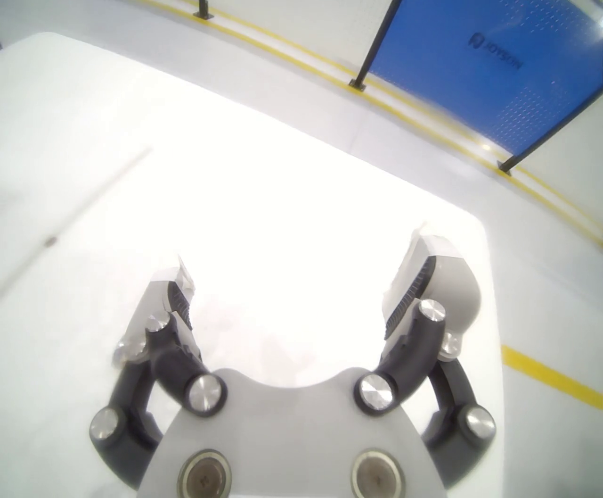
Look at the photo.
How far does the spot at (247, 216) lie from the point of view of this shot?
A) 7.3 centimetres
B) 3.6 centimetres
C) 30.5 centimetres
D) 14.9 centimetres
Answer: C) 30.5 centimetres
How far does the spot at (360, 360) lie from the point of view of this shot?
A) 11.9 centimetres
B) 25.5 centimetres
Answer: B) 25.5 centimetres
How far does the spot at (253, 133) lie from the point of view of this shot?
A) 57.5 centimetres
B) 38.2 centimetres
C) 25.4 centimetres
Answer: B) 38.2 centimetres
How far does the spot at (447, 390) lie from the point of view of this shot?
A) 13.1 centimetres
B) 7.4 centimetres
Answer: B) 7.4 centimetres
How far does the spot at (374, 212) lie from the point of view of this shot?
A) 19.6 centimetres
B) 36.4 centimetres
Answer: B) 36.4 centimetres
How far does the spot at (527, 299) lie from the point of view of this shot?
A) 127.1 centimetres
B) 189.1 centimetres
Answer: A) 127.1 centimetres
